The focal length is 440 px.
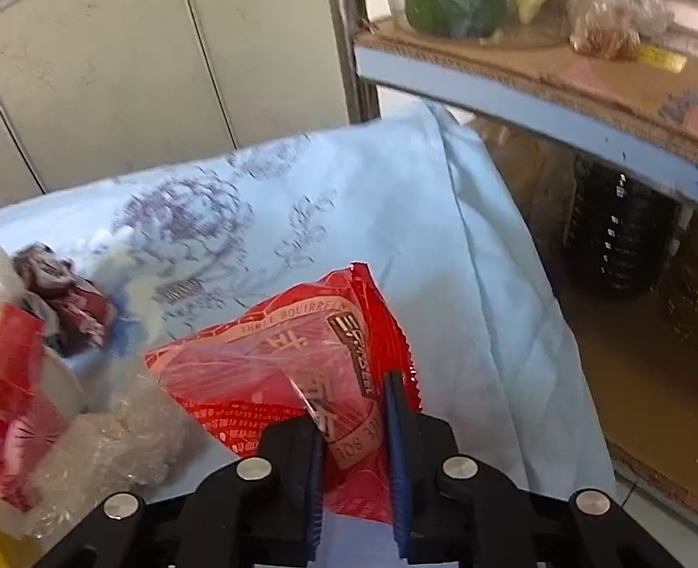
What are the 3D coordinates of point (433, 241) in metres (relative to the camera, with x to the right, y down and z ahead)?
(0.042, -0.021, 0.216)

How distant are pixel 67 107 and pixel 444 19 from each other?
64.0 cm

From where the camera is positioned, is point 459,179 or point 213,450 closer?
point 213,450

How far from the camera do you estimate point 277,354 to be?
0.393ft

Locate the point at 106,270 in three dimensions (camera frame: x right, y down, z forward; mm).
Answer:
(-159, -8, 255)

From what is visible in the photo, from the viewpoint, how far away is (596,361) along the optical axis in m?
0.542

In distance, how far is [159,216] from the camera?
0.278 meters

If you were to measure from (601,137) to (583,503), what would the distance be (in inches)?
11.01

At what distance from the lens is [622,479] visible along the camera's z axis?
461mm

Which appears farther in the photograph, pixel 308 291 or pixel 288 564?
pixel 308 291

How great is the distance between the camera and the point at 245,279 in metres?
0.230

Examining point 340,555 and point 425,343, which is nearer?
point 340,555

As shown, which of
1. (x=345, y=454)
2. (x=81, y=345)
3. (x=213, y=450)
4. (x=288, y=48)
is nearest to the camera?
(x=345, y=454)

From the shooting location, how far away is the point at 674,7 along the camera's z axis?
0.383 meters

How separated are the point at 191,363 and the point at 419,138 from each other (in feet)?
0.654

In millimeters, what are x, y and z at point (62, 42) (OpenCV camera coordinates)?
(-482, -400, 532)

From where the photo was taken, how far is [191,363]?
0.397 ft

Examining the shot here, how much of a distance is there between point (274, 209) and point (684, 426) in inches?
22.90

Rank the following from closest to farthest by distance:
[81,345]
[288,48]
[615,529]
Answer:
[615,529] < [81,345] < [288,48]

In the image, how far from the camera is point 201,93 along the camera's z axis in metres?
0.769

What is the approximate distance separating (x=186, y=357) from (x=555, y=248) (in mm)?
654

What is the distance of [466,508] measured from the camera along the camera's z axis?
0.071 metres

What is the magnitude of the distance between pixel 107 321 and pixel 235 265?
0.081 m
